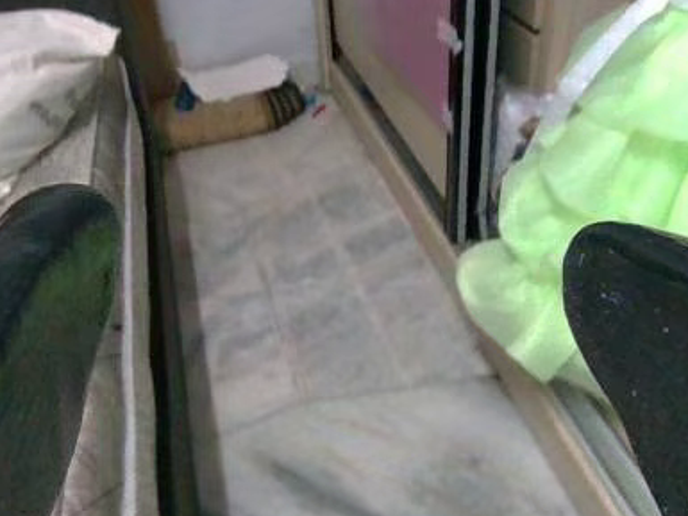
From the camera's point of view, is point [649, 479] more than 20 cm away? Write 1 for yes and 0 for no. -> 0
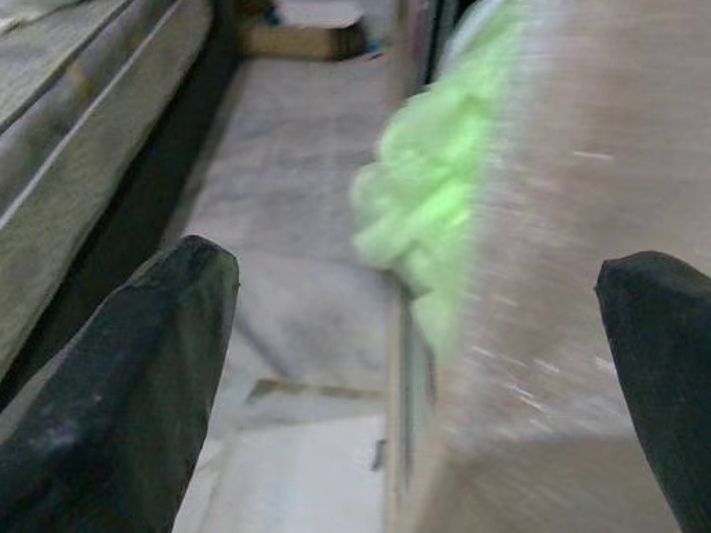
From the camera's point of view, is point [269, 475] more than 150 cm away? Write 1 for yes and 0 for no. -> 0
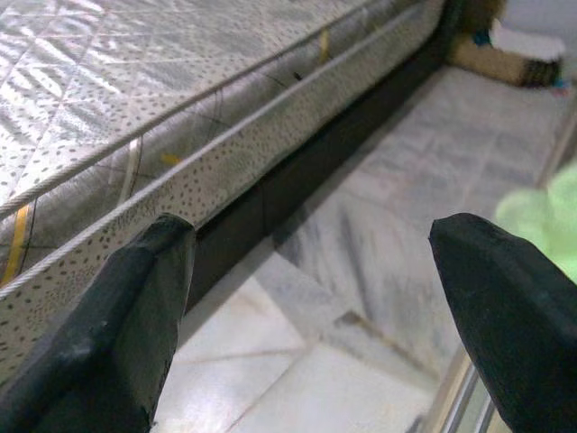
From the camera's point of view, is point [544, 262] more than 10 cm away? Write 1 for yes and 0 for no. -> 0
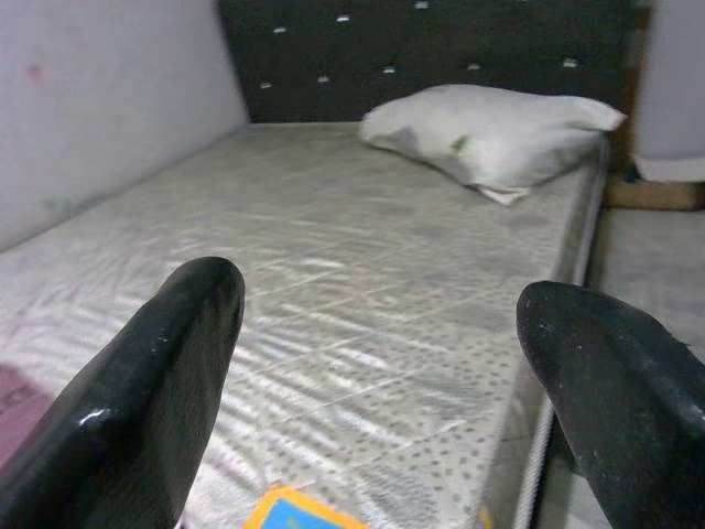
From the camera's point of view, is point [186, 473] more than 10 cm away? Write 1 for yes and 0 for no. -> 0
